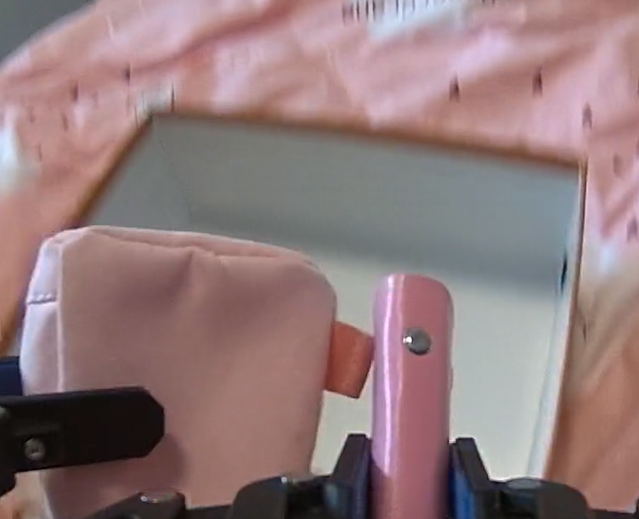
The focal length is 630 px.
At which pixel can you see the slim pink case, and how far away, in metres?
(412, 409), 0.131 metres

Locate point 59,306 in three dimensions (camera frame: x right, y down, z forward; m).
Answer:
(-0.070, 0.012, 0.161)

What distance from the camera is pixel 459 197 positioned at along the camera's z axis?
42.0 cm

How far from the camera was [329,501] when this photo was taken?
101 mm

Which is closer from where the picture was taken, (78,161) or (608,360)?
(608,360)

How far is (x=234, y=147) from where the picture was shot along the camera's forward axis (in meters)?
0.462

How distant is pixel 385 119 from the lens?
0.564 metres

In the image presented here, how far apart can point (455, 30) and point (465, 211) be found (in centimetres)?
28.3

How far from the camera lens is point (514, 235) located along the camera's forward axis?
42.4 centimetres

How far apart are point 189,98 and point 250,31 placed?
0.461 ft

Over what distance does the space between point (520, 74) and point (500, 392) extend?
311 mm

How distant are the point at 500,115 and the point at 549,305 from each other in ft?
0.662

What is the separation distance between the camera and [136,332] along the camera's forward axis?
169mm

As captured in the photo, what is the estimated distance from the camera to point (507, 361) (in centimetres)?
40.3

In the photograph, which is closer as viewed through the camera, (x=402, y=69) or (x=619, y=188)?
(x=619, y=188)

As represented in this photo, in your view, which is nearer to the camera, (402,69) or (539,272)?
(539,272)

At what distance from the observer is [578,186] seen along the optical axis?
376mm

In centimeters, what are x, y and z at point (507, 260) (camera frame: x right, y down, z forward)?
(13.5, 0.0, 44.3)
